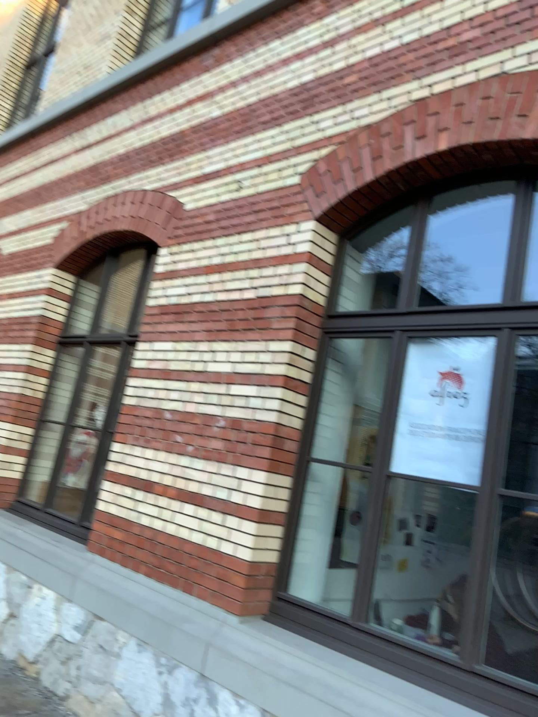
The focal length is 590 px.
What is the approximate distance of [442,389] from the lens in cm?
309

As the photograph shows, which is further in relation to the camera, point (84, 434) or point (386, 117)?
point (84, 434)

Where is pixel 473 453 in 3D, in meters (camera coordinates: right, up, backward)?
(0.99, -0.50, -2.86)

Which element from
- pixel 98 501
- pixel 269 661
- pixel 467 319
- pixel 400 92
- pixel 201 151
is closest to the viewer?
pixel 269 661

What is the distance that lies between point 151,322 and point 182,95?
1.98m

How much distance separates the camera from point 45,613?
4.07 metres

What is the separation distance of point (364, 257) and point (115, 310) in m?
2.08

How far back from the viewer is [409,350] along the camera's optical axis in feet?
10.8

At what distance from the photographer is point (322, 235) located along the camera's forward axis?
3730mm

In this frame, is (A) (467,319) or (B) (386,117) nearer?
(A) (467,319)

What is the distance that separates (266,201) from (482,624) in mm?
2722

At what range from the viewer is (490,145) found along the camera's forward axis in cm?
298

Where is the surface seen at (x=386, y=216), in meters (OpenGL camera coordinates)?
(0.76, 0.87, -3.83)

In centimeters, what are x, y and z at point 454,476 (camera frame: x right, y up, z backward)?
(91, -61, -289)

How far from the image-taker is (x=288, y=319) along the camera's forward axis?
11.7 ft

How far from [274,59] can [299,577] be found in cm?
358

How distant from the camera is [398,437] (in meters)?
3.19

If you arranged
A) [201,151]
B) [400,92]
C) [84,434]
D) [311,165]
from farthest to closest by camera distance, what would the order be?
[84,434] > [201,151] > [311,165] > [400,92]

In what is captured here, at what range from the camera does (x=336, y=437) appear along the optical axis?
4.25 m

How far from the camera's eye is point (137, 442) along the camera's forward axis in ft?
13.4

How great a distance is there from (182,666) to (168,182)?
3.40 metres

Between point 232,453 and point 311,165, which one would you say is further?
point 311,165

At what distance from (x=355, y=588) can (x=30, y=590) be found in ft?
8.23
